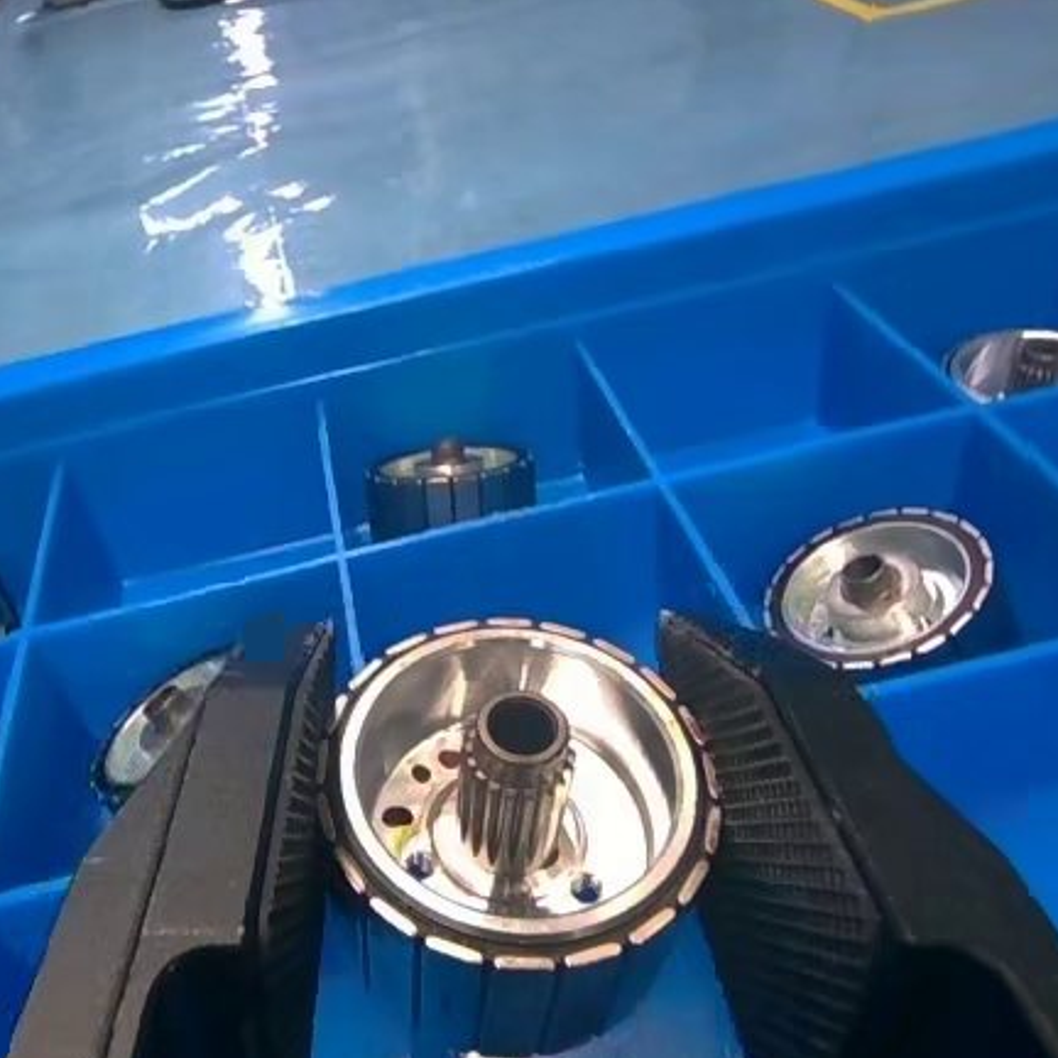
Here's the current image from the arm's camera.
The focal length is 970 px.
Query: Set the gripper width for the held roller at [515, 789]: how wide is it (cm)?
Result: around 3.3 centimetres
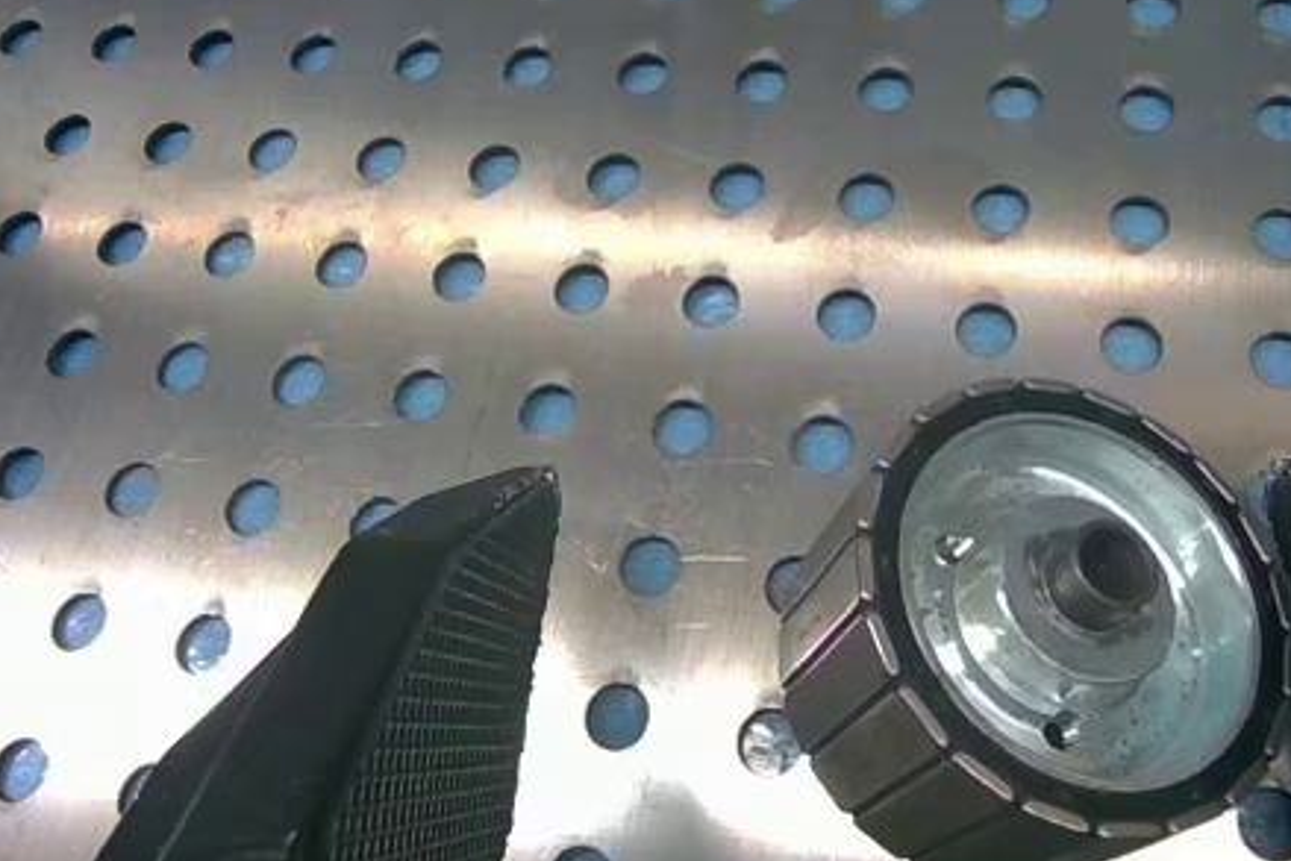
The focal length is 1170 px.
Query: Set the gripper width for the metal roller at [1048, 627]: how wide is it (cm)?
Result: around 4.2 centimetres
